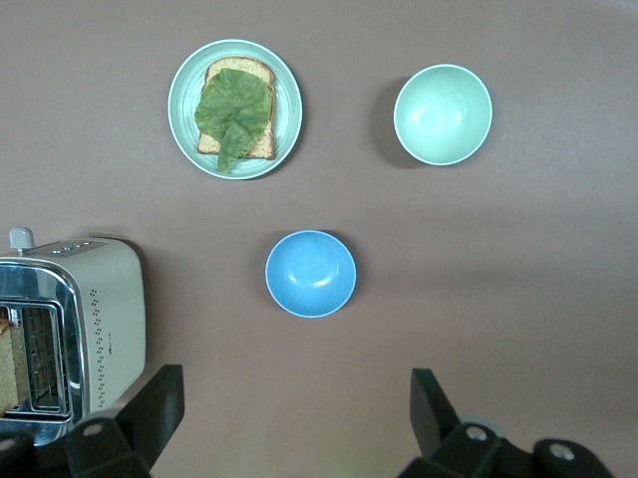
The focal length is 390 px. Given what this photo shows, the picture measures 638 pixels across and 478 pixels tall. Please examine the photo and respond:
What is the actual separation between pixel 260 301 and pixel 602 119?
1.961ft

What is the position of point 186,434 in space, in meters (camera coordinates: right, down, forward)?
(-0.243, 0.344, 0.689)

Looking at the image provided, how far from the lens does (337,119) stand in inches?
23.11

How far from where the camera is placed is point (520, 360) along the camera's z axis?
2.104 feet

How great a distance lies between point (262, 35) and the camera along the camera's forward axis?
56.9 cm

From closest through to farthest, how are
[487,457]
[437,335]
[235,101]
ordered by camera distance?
[487,457], [235,101], [437,335]

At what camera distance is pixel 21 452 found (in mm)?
96

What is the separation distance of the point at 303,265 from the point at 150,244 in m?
0.254

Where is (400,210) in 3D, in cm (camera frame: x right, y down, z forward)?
(12.3, -5.1, 60.8)

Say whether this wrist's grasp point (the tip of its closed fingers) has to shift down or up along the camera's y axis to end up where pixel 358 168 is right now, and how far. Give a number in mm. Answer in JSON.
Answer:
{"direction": "up", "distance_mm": 178}

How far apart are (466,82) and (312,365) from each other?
1.641 feet

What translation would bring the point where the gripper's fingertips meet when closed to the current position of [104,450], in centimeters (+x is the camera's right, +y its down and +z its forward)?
(-4.4, -1.1, -6.9)

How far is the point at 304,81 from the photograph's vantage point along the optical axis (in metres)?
0.578

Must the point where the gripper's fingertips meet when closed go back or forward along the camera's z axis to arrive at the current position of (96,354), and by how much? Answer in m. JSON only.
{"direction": "forward", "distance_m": 0.338}

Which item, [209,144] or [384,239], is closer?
[209,144]

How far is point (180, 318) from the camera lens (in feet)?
2.138

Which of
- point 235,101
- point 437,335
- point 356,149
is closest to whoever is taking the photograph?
point 235,101

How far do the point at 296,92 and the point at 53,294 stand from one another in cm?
41.4

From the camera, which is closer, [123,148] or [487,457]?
[487,457]

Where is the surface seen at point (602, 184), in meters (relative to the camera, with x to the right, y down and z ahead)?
(0.432, -0.090, 0.589)

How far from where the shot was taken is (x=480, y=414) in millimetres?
662

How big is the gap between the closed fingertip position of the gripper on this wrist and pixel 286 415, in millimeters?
567

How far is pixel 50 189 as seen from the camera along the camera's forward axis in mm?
618

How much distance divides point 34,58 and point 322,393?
2.303ft

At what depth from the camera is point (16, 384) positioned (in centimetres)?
48.2

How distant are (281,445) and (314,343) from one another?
0.672ft
